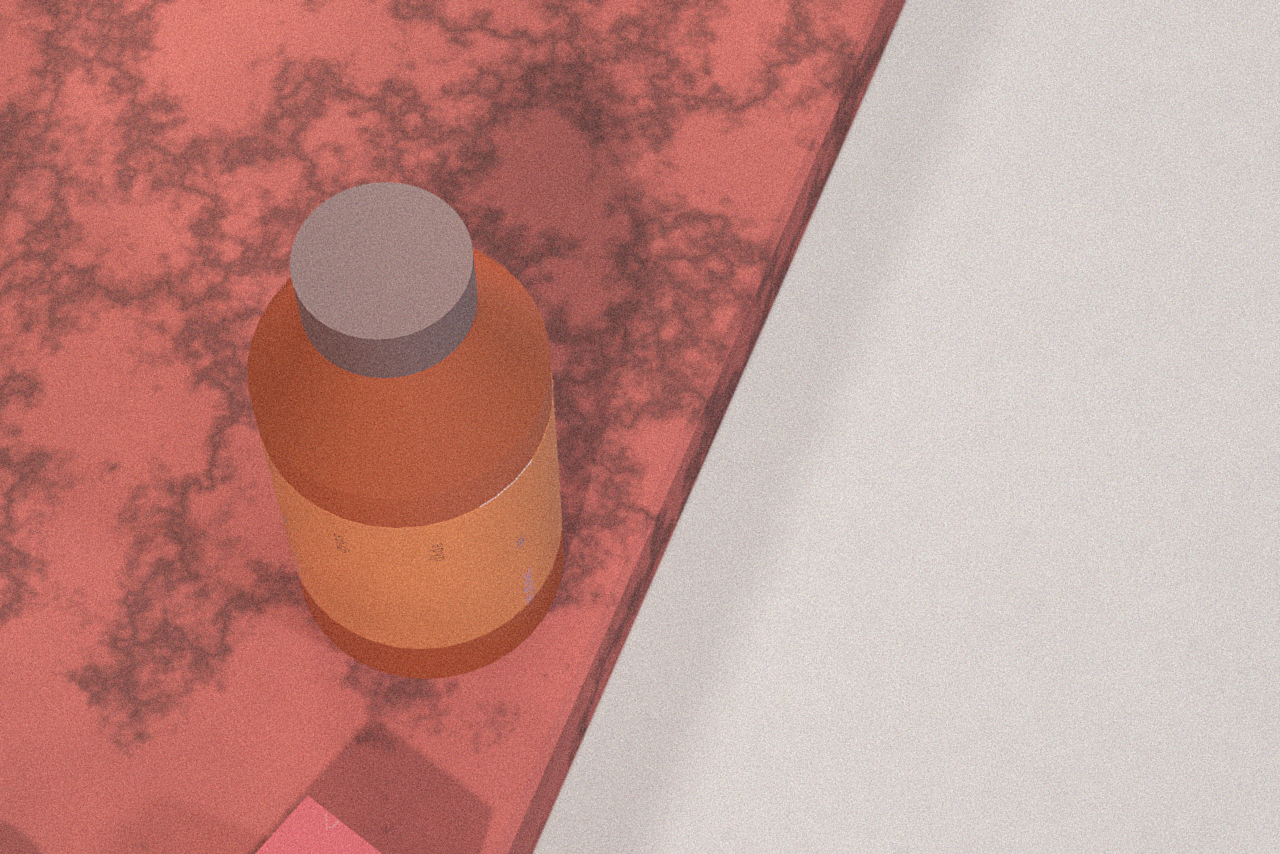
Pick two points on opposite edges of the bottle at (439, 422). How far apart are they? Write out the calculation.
Physical size ~ 5.1 cm
Opposite edges: (268, 465), (552, 394)
Size in pixels = sqrt((552 - 268)**2 + (465 - 394)**2) = 293 px
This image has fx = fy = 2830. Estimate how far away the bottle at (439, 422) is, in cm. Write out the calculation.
Depth = focal length * physical size / size in pixels = 2830 * 5.1 / 293 = 49.3 cm
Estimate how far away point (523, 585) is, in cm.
53.4
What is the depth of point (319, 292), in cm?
46.0
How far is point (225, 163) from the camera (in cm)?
60.7
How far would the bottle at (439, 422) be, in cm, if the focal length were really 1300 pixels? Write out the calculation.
Depth = focal length * physical size / size in pixels = 1300 * 5.1 / 293 = 22.6 cm
